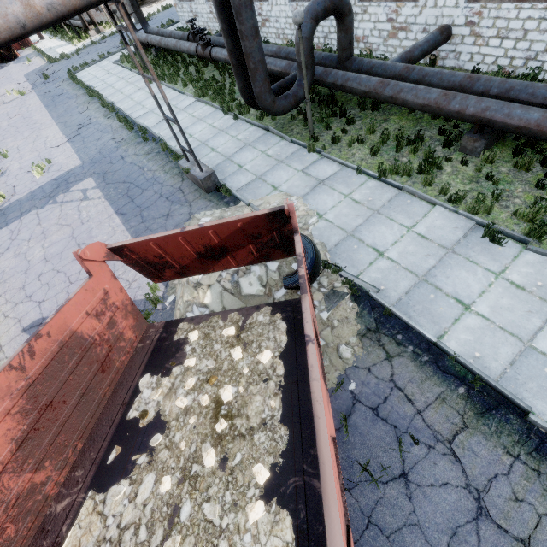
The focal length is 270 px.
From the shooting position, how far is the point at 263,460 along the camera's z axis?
8.84 feet

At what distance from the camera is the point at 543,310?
4.96 meters

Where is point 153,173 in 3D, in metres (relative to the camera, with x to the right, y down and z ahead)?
(-4.79, -3.97, 10.90)

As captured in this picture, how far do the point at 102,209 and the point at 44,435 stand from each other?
9271 mm

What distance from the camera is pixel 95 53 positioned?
26500 mm

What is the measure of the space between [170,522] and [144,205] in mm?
9400

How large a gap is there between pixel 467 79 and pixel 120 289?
396 inches

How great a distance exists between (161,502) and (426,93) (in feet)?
33.3

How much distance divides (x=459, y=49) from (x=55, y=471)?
50.3 feet

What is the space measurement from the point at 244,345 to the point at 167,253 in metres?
2.02

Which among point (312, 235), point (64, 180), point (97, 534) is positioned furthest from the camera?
point (64, 180)

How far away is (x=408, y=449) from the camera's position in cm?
428

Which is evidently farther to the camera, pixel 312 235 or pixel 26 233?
pixel 26 233

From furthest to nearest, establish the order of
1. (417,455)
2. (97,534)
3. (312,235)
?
(312,235), (417,455), (97,534)

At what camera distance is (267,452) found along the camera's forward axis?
274cm

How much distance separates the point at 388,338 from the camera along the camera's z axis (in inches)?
209

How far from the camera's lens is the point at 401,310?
5.55 metres

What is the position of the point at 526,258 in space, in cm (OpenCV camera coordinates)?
(515, -31, 558)

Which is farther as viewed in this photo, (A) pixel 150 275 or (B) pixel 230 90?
(B) pixel 230 90

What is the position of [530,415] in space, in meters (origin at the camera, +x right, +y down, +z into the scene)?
(3.83, 2.12, 4.07)

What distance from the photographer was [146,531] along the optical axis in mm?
2447

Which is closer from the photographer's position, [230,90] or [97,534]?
[97,534]

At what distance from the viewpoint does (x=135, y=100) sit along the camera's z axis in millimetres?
16281
